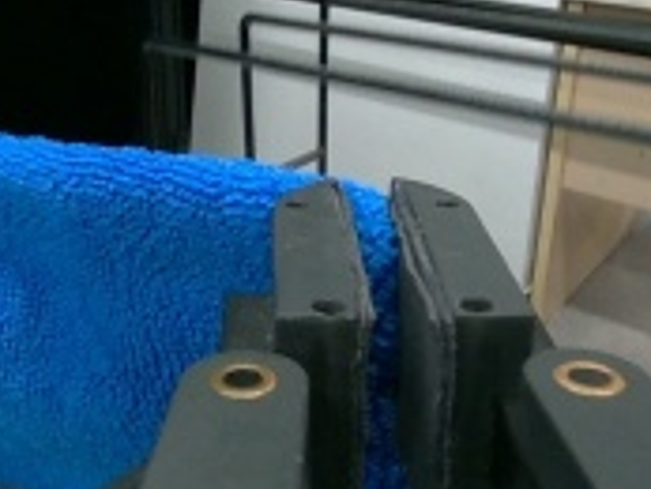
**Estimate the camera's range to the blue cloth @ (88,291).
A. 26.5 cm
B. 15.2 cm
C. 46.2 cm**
B. 15.2 cm

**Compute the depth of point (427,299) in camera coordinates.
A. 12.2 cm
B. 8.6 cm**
B. 8.6 cm

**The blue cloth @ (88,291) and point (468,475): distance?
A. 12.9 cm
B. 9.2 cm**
B. 9.2 cm

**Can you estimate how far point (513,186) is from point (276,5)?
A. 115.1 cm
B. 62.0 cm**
B. 62.0 cm

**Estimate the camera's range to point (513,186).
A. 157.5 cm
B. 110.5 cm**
A. 157.5 cm

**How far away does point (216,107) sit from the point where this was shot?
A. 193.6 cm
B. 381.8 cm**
A. 193.6 cm

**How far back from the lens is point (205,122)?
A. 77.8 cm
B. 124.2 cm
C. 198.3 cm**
C. 198.3 cm

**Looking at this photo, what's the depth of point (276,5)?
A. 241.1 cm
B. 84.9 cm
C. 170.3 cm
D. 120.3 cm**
C. 170.3 cm

